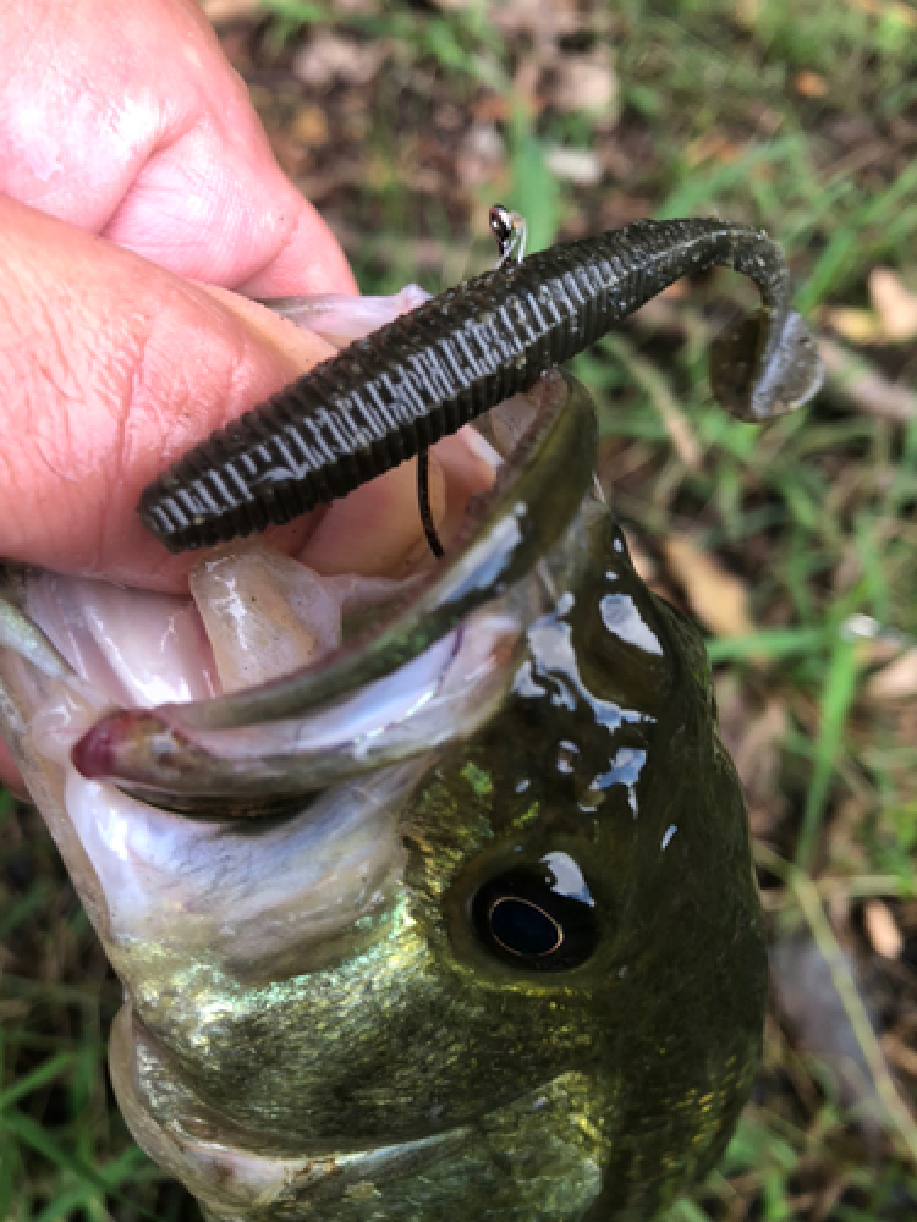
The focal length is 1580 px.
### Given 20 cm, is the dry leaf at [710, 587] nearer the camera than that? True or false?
false

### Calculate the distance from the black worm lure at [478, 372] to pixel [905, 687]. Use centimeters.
30.2 cm

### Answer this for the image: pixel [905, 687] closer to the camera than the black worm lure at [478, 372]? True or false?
false

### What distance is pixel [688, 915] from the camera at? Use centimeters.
22.1 cm

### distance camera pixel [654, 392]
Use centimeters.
47.5 cm

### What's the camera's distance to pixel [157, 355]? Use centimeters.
21.0 cm

